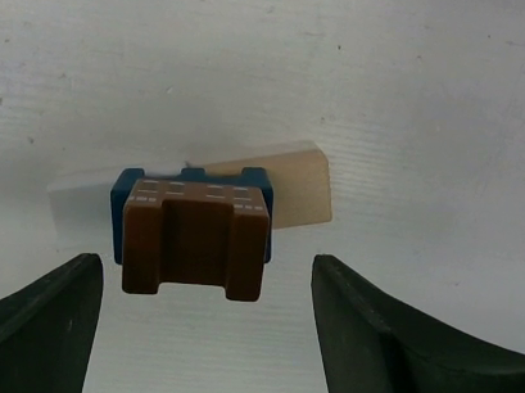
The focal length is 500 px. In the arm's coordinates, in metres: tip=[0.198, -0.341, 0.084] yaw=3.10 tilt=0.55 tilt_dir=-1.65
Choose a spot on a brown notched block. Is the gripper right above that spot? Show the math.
Brown notched block: at (190, 233)
Going straight down, the gripper lands at: (202, 267)
Offset right in the image: about -0.003 m
Offset up in the image: about 0.012 m
Image right, in the arm's axes = (cos(yaw), sin(yaw)) = (cos(3.10), sin(3.10)) = (-0.999, 0.042)
Image up, in the arm's axes = (-sin(yaw), cos(yaw)) = (-0.042, -0.999)
Move = offset right * image right + offset up * image up = -0.003 * (-0.999, 0.042) + 0.012 * (-0.042, -0.999) = (0.002, -0.012) m
New position = tip + move = (0.198, -0.341) + (0.002, -0.012) = (0.200, -0.353) m
Length of the move = sqrt(0.002^2 + (-0.012)^2) = 0.012 m
Lined up (within 0.02 m)? 0.012 < 0.02, so yes
